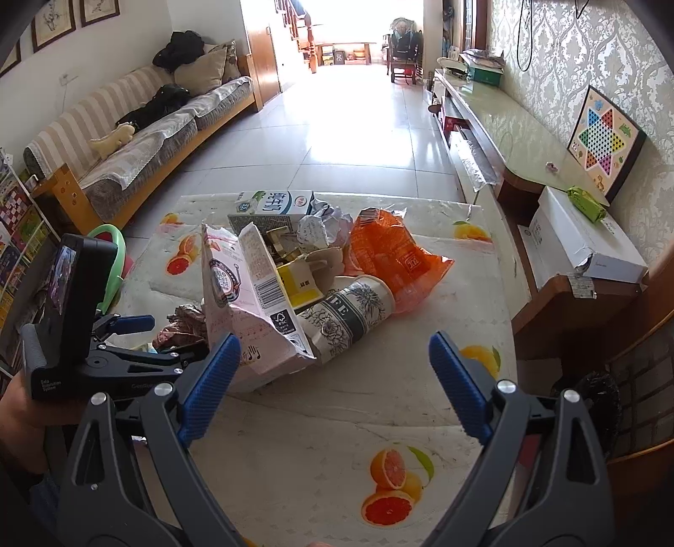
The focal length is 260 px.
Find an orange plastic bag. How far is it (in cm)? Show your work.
Location: (382, 249)
Endpoints: (352, 231), (430, 290)
Span in pixels = sqrt((430 - 352)**2 + (290 - 231)**2) = 98 px
Actual span ~ 9.6 cm
Depth = focal length * actual span / span in pixels = 260 * 9.6 / 98 = 25.5 cm
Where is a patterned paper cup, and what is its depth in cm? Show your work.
Location: (349, 312)
Endpoints: (330, 291), (363, 336)
Span in pixels = sqrt((363 - 330)**2 + (336 - 291)**2) = 56 px
Actual span ~ 4.7 cm
Depth = focal length * actual span / span in pixels = 260 * 4.7 / 56 = 21.8 cm
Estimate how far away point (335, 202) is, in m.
0.370
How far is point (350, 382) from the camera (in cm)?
21.4
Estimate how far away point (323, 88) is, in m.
2.389
